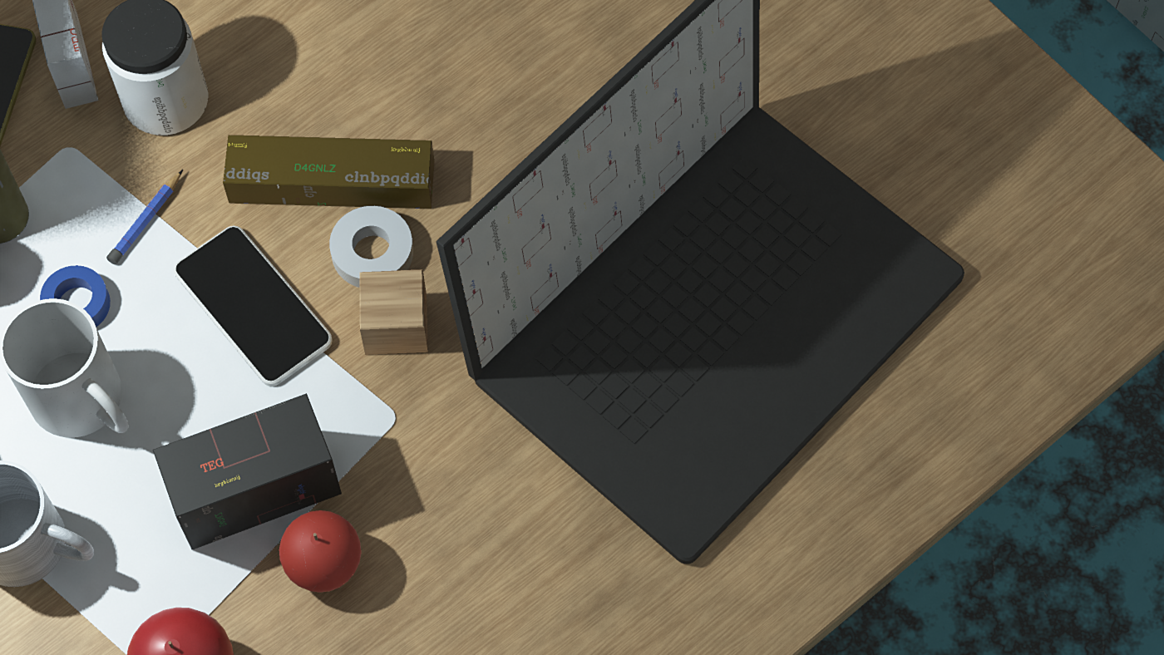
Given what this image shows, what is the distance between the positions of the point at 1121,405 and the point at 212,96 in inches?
46.54

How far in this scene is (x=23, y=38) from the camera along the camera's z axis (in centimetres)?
199.1

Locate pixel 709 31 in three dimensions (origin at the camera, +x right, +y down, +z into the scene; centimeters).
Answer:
(10.2, -23.7, 178.5)

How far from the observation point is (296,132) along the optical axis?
196.1cm

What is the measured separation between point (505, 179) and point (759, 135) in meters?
0.34

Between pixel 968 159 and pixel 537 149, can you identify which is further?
pixel 968 159

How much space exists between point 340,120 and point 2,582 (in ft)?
1.63

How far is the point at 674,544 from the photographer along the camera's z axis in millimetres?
1790

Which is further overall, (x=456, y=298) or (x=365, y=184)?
(x=365, y=184)

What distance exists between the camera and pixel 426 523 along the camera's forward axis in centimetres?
181.0

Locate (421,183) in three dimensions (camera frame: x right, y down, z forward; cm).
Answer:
(-13.7, -12.3, 189.7)

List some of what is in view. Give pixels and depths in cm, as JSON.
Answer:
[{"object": "box", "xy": [66, 51], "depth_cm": 190.8}, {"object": "cube", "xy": [393, 312], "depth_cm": 183.1}]

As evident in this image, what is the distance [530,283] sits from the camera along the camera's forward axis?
1.82m

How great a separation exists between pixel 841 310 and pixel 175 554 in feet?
1.92

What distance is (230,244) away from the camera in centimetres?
190.4

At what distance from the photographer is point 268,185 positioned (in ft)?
6.23

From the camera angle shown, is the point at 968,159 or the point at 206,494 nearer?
the point at 206,494

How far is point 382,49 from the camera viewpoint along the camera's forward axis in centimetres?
199.7
